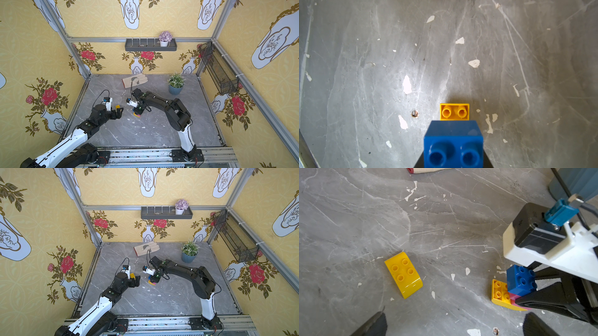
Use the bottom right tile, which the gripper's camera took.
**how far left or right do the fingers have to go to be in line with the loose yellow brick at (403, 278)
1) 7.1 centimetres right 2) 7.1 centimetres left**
2) 7.1 centimetres left

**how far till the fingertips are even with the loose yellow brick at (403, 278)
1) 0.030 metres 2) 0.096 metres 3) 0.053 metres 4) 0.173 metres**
2) 0.096 metres

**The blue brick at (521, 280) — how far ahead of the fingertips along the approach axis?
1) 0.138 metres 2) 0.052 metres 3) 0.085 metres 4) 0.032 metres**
3) 0.085 metres

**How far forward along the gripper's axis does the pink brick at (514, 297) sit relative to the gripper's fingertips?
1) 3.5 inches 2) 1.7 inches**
1) 3.5 inches

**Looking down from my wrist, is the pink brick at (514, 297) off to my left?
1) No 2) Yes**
1) No

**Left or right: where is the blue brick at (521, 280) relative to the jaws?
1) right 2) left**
1) right

